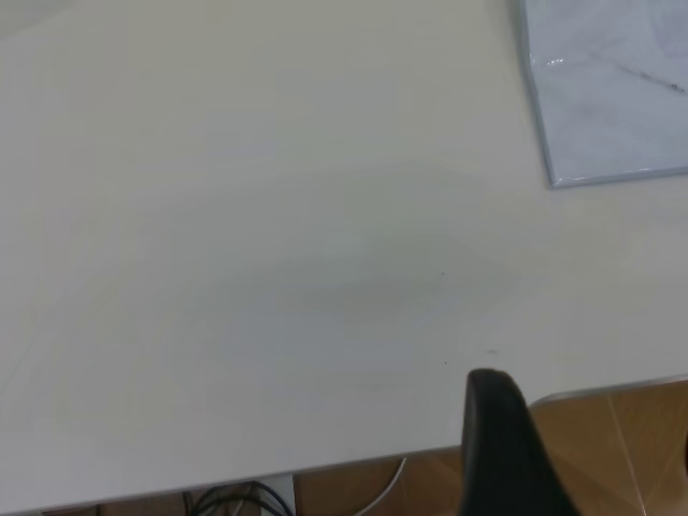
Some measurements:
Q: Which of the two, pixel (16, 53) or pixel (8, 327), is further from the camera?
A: Pixel (16, 53).
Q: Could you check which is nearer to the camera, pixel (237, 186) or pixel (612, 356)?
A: Pixel (612, 356).
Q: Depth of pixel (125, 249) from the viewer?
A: 49.8 cm.
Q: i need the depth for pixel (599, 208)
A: 48.1 cm.
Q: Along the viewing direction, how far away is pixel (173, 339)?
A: 46.7 cm.
